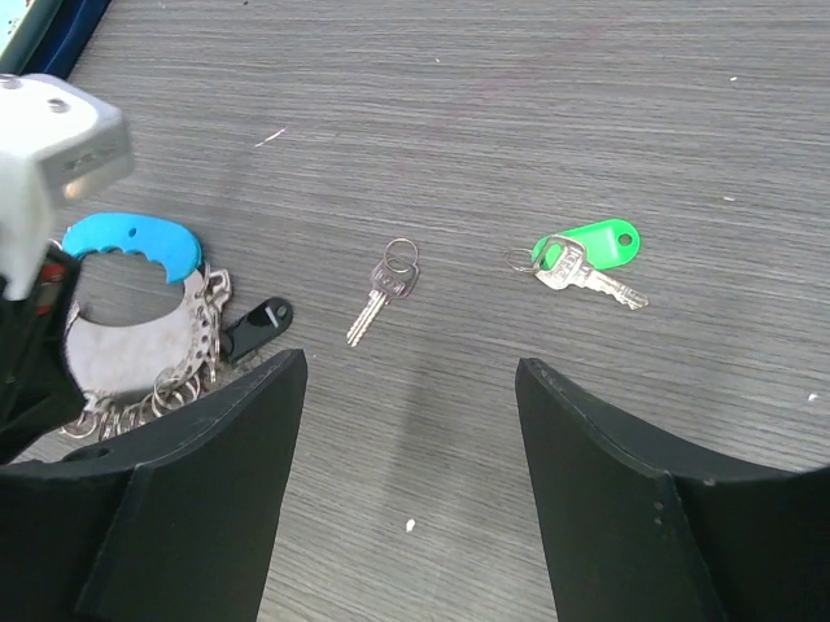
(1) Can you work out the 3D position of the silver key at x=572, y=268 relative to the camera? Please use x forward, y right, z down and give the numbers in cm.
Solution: (23.6, 7.2, -1.9)
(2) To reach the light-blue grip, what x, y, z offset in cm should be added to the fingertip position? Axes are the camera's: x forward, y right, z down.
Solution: (15.9, -15.3, -6.1)
